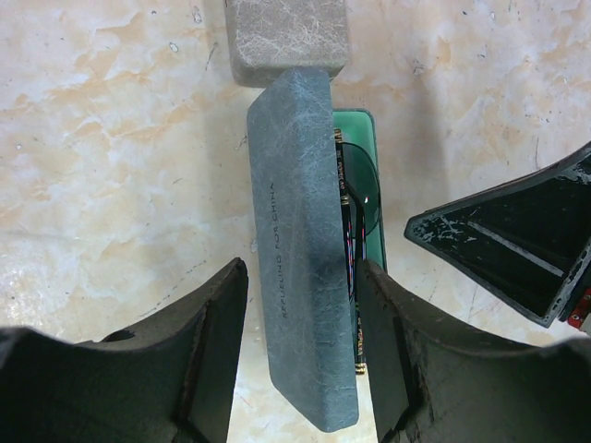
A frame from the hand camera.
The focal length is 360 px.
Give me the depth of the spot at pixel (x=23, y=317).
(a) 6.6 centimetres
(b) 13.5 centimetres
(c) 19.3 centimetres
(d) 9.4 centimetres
(c)
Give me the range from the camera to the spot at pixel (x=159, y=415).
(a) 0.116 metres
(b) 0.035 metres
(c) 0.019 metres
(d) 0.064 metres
(d)
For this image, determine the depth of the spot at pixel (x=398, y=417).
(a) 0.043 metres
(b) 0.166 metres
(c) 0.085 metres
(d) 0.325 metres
(c)
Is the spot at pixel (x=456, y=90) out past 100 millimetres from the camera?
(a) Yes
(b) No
(a)
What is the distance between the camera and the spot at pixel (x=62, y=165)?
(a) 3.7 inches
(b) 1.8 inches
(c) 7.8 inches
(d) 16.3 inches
(c)
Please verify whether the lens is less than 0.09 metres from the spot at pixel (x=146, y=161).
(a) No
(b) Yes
(a)
